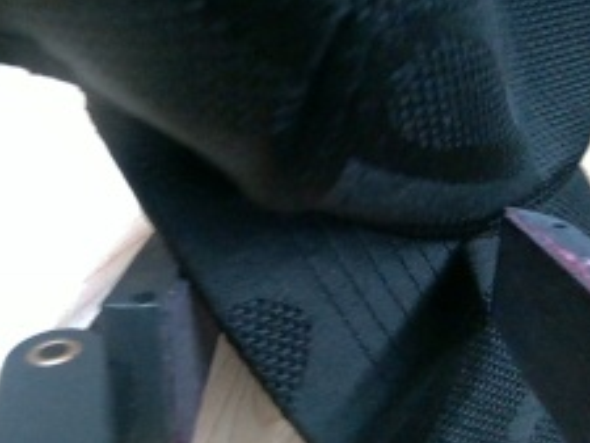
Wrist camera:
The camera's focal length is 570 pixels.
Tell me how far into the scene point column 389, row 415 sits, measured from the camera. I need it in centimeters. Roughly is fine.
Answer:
12 centimeters.
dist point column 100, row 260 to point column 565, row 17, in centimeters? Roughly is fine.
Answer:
15 centimeters.
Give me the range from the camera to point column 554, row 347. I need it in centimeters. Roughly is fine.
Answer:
8 centimeters.
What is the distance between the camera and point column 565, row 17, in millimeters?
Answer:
110 millimeters.
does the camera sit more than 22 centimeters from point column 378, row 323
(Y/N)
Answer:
N.
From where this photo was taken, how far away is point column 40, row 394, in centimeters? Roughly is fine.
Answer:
6 centimeters.
